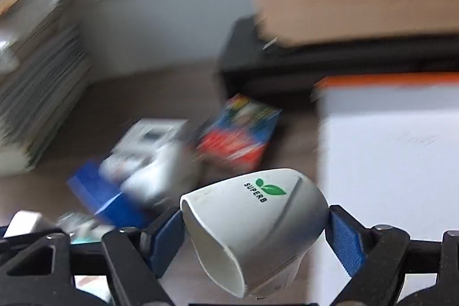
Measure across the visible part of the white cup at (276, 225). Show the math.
Real size ≈ 5.7 cm
Endpoints: (197, 256), (328, 206)
Size in the image = √((328 - 197)² + (256 - 206)²) = 140 px
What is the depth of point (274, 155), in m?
0.369
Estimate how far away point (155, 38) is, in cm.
60.7
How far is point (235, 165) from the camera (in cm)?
34.7
